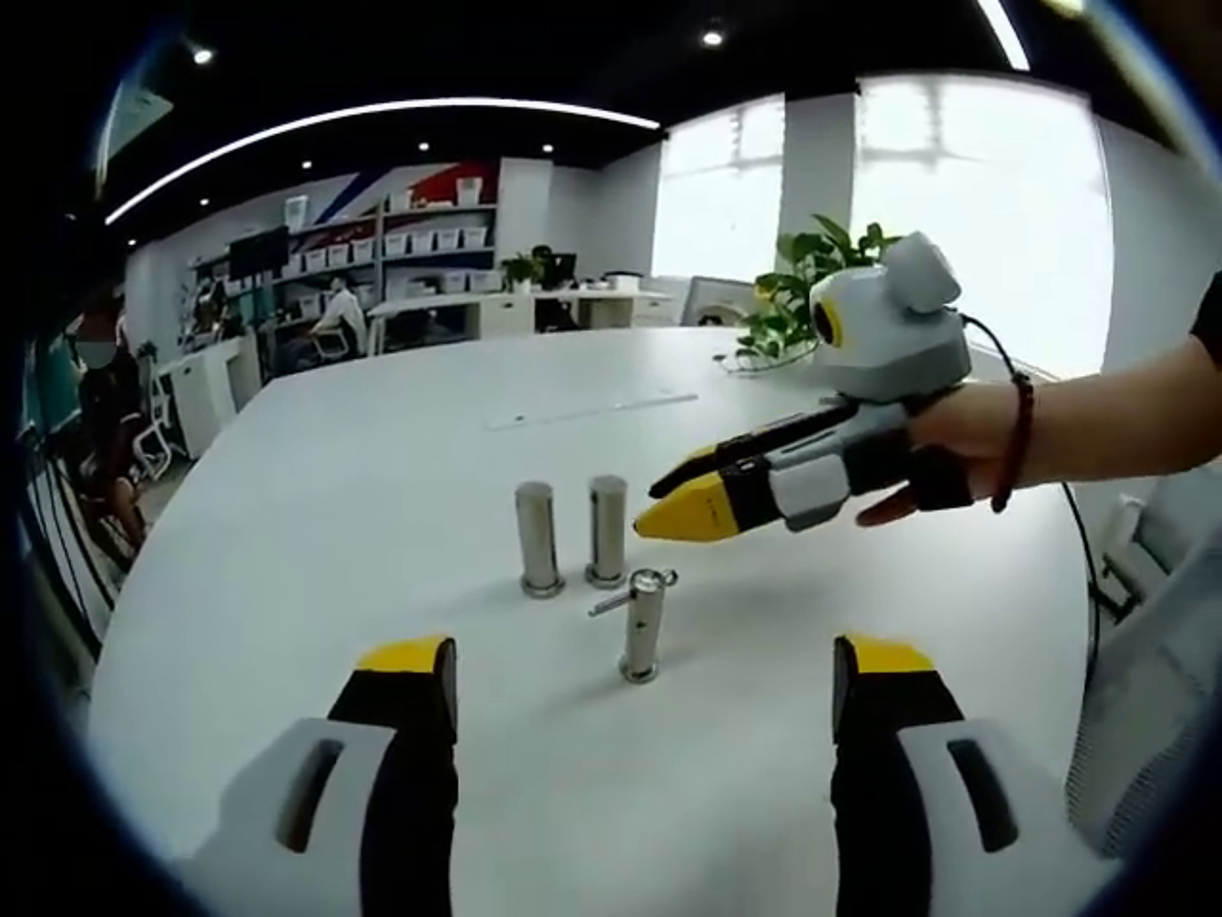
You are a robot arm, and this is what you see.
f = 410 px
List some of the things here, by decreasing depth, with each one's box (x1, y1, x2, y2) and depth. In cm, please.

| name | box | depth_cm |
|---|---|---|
| white storage bin | [470, 269, 502, 292] | 437.4 |
| white storage bin | [441, 271, 468, 294] | 422.7 |
| white storage bin | [462, 227, 487, 248] | 415.6 |
| white storage bin | [456, 176, 483, 206] | 388.8 |
| white storage bin | [411, 229, 433, 254] | 383.7 |
| white storage bin | [384, 233, 407, 258] | 364.2 |
| white storage bin | [327, 243, 351, 267] | 334.4 |
| green potted plant | [500, 252, 542, 292] | 299.9 |
| white desk | [367, 290, 680, 355] | 256.4 |
| green potted plant | [735, 214, 899, 363] | 73.1 |

